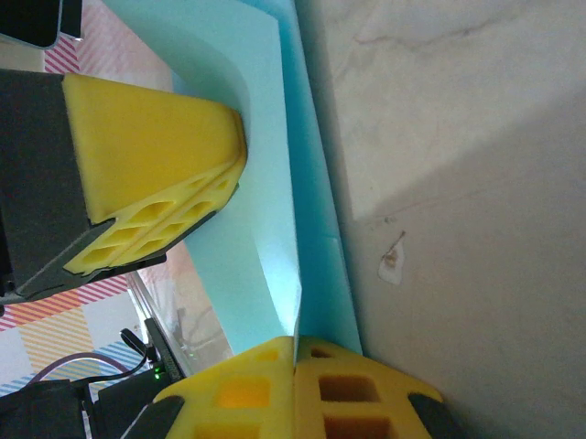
Between the spot at <549, 172> and the spot at <337, 112>, the more distant from the lens is the spot at <337, 112>.
Checking the spot at <485, 67> against the spot at <334, 187>, the farther from the camera turns out to be the spot at <334, 187>.
The range from the camera to the spot at <305, 177> is 77 mm.
